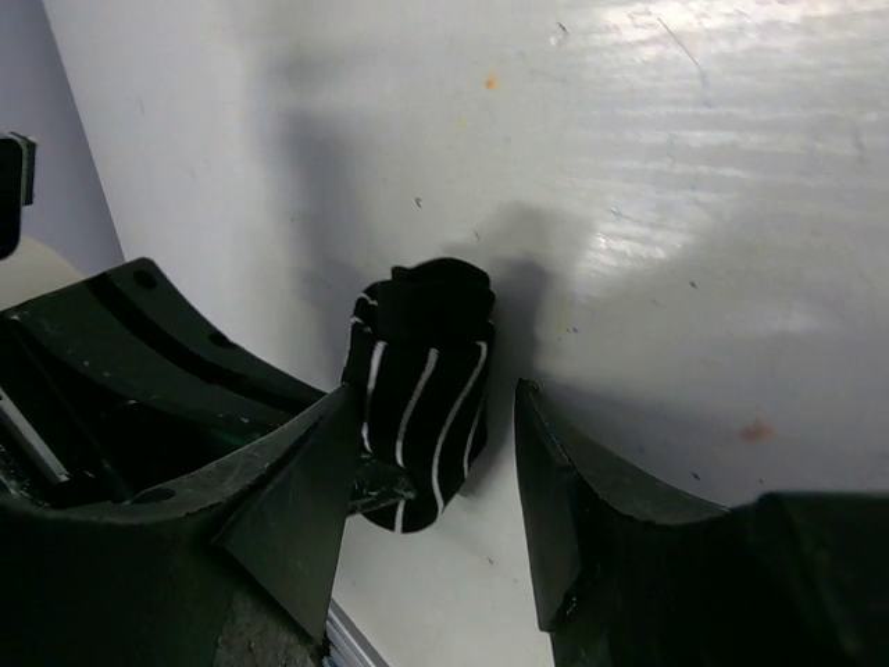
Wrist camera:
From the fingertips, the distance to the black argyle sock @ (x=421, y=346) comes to 0.9 in.
